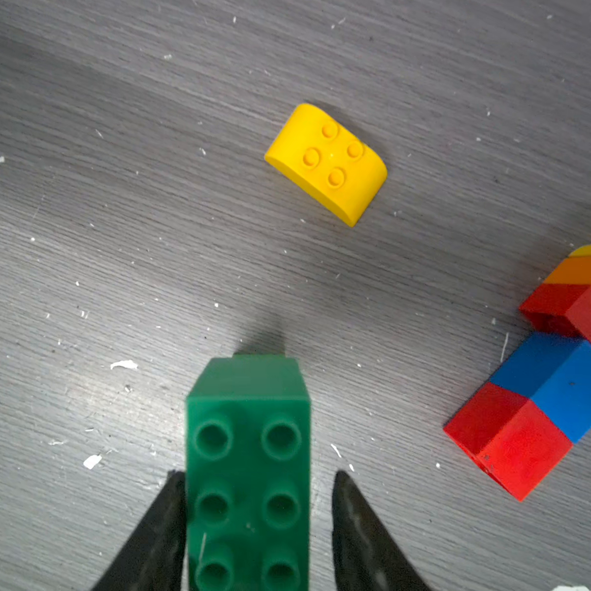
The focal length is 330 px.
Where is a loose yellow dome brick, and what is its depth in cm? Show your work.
Position in the image: (325, 163)
Opposite edges: (283, 127), (373, 197)
Size in pixels = sqrt((373 - 283)^2 + (197 - 127)^2) = 114 px
Physical size ≈ 5.8 cm
Depth = focal length * physical size / size in pixels = 330 * 5.8 / 114 = 16.8 cm
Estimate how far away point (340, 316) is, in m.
0.193
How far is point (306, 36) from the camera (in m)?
0.186
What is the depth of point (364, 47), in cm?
18.5
